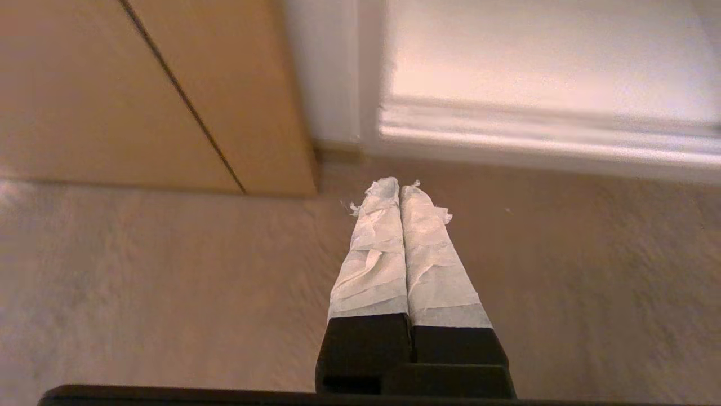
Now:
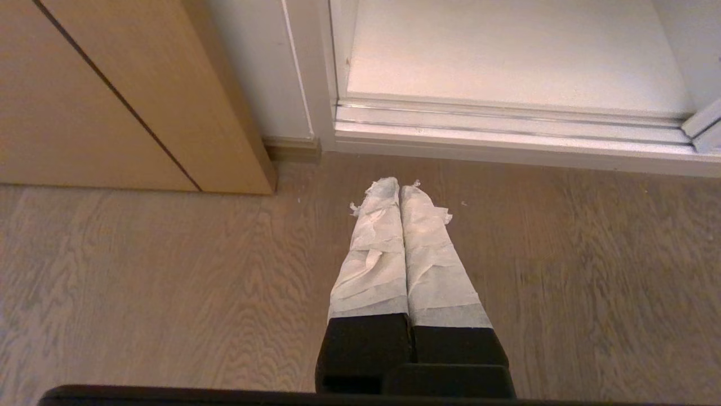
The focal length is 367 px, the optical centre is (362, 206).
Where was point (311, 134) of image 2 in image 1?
[357, 137]
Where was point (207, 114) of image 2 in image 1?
[269, 117]
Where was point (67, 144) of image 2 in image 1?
[121, 144]
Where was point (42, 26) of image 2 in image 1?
[125, 28]
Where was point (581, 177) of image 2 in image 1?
[625, 185]
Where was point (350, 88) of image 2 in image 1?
[394, 91]
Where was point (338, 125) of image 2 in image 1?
[382, 128]
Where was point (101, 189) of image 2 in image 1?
[144, 188]
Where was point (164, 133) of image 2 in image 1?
[221, 135]
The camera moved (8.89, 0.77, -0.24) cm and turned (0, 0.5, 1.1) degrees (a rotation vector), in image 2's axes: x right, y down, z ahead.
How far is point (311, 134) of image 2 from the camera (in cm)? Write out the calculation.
Match in image 1: (357, 137)
Lens distortion: small
With the camera's turn undone = (357, 137) rotated by (0, -0.5, -1.1) degrees = (352, 137)
Disparity in x = 352 - 311 = 41 px
Pixels from centre = 352 - 362 = -10 px
Depth = (focal length × move right - pixels from centre × move ahead) / disparity = (367 × 8.89 - (-10) × (-0.24)) / 41 = (3262.63 - 2.4) / 41 = 3260.23 / 41 = 79.5 cm
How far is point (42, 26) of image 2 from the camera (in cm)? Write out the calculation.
Match in image 1: (125, 28)
Lens distortion: small
With the camera's turn undone = (125, 28) rotated by (0, -0.5, -1.1) degrees = (117, 32)
Disparity in x = 117 - 42 = 75 px
Pixels from centre = 117 - 362 = -245 px
Depth = (focal length × move right - pixels from centre × move ahead) / disparity = (367 × 8.89 - (-245) × (-0.24)) / 75 = (3262.63 - 58.8) / 75 = 3203.83 / 75 = 42.7 cm
